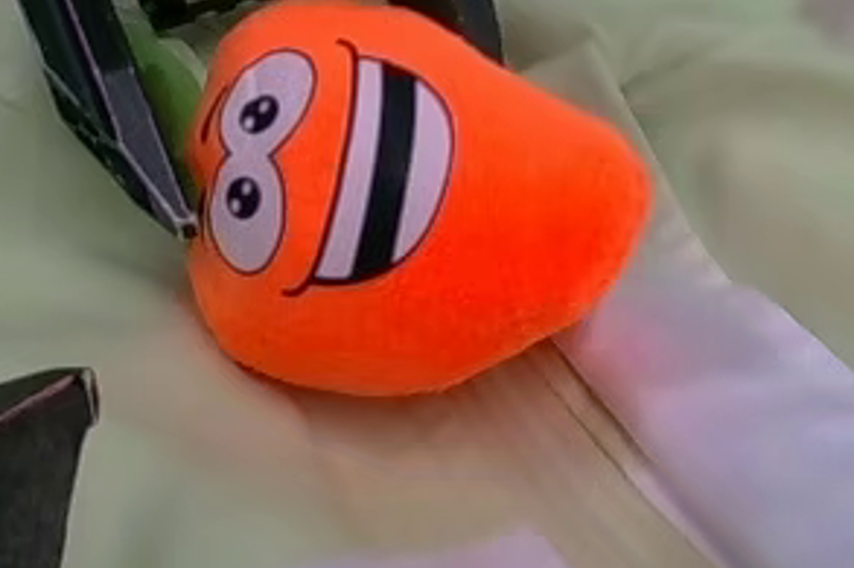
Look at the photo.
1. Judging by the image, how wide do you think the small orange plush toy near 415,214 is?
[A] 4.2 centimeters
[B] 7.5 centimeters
[B]
